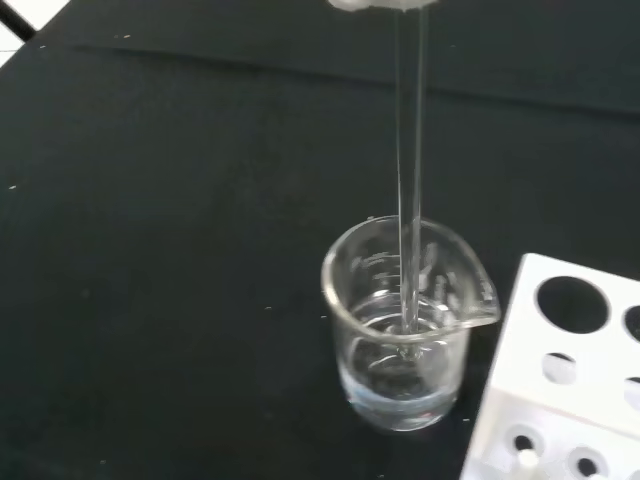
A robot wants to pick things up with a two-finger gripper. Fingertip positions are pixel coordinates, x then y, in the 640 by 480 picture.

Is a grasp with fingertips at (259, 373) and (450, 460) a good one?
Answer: No

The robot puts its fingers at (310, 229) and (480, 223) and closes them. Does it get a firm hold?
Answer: No

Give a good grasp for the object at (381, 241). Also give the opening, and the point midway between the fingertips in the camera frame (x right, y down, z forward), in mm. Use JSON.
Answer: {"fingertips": [[313, 302], [504, 319]], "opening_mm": 90, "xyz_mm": [40, 33, 291]}

